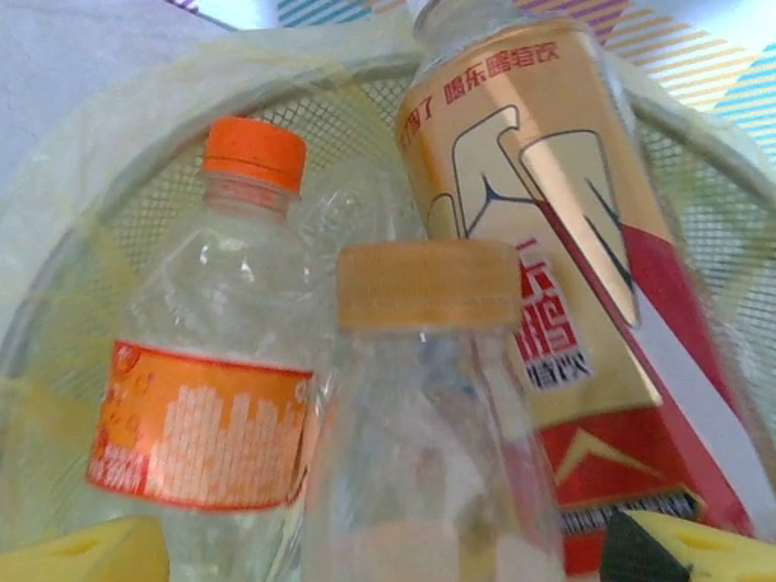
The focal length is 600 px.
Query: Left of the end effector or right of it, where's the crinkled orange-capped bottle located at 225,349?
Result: Left
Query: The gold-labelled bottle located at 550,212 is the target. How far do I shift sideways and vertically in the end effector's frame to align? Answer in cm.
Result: Right 4.0 cm, up 3.3 cm
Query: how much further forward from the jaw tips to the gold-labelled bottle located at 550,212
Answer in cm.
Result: 7.1 cm
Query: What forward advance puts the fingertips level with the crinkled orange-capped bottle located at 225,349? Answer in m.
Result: 0.076 m
